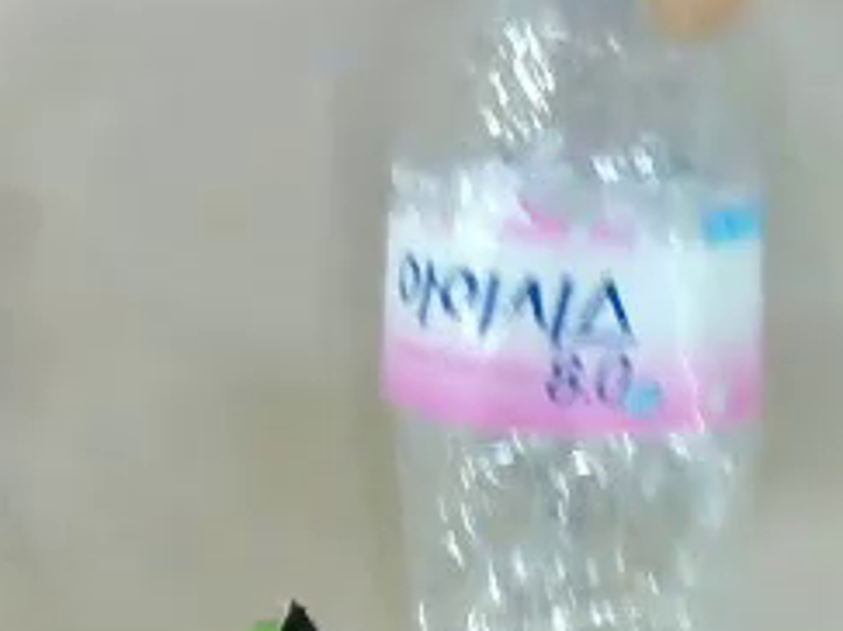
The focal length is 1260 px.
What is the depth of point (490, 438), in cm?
17.6
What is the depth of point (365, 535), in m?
0.23
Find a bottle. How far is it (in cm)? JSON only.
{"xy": [570, 473], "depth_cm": 17.9}
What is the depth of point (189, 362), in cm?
21.8
